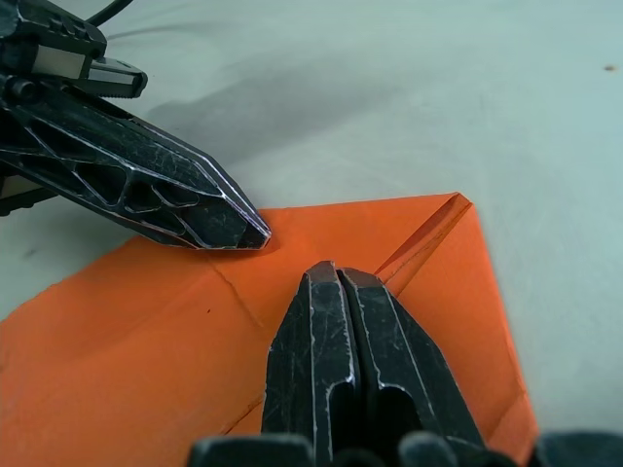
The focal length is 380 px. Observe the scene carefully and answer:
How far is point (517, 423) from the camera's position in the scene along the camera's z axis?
0.256ft

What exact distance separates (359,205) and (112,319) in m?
0.082

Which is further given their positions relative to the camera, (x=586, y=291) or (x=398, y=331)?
(x=586, y=291)

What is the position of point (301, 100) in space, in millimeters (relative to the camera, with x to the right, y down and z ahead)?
(-4, -57, 162)

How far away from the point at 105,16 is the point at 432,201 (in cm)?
22.9

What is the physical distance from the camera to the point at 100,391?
0.314ft

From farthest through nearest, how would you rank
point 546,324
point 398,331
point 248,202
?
1. point 248,202
2. point 546,324
3. point 398,331

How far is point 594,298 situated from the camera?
93 mm

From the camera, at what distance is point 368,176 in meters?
0.132

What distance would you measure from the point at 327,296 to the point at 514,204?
7.5 centimetres

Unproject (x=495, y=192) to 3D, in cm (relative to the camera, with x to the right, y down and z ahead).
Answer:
(5.9, -1.3, 11.9)

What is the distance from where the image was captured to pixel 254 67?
177 mm

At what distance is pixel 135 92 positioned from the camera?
0.153 metres

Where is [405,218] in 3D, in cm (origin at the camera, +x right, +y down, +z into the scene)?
(2.9, -0.5, 11.6)

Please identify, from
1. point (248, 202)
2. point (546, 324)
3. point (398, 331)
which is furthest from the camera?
point (248, 202)

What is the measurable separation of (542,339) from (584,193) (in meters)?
0.052

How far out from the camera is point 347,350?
0.207 feet

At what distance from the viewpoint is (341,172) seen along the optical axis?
0.136 meters

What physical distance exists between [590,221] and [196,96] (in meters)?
0.159

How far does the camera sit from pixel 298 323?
0.228 ft

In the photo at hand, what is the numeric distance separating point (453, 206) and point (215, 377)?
0.083m

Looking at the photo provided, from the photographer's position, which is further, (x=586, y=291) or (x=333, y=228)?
(x=333, y=228)

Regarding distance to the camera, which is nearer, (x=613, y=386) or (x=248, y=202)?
(x=613, y=386)
